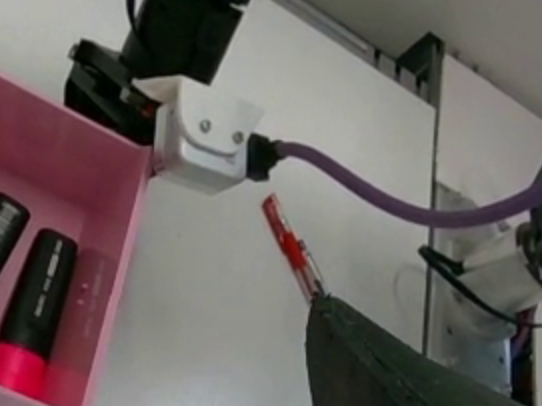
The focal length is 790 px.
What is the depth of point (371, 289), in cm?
66.3
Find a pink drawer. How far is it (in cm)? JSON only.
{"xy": [115, 237], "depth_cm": 38.5}
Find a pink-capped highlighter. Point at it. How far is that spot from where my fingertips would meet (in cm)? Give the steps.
Where the fingertips would meet: at (125, 314), depth ~ 14.9 cm
Pink-capped highlighter: at (23, 321), depth ~ 38.8 cm
Ahead = object depth - fingertip depth = 38.8 - 14.9 = 23.9 cm
Right of the fingertips ~ -6.2 cm
Down from the fingertips ~ 3.3 cm
Straight-line distance = sqrt(ahead**2 + right**2 + down**2) = sqrt(23.9**2 + (-6.2)**2 + 3.3**2) = 24.9 cm
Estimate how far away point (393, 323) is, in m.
0.657
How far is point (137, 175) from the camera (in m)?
0.401
